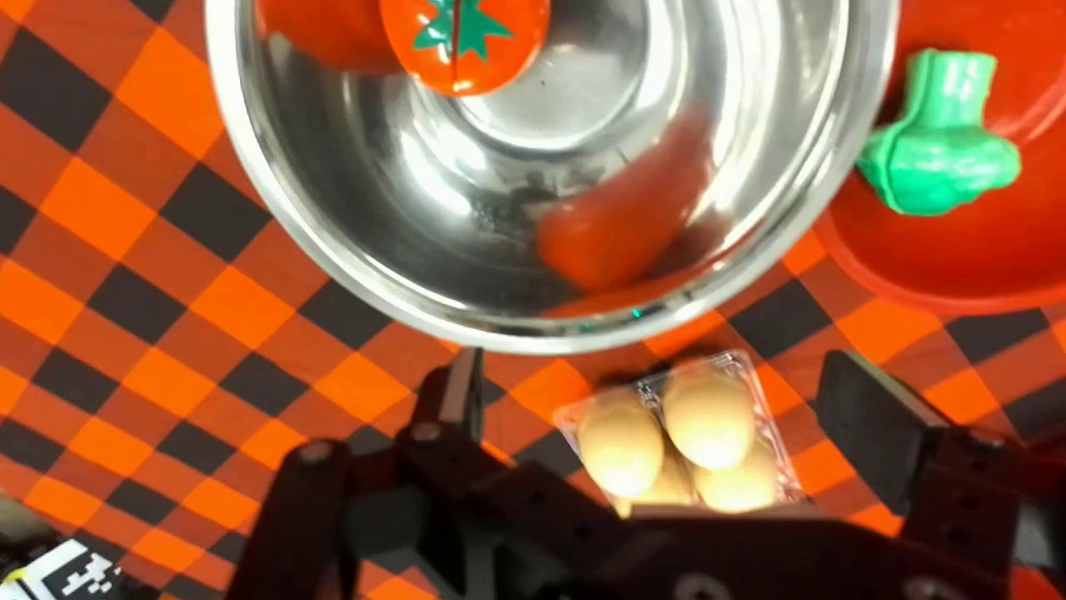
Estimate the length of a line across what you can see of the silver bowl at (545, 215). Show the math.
True size ≈ 19.0 cm
Edge pixels: (251, 177), (844, 177)
Size in pixels = 844 − 251 = 593 px
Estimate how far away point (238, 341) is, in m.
0.341
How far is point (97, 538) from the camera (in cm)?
45.3
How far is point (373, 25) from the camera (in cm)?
21.8
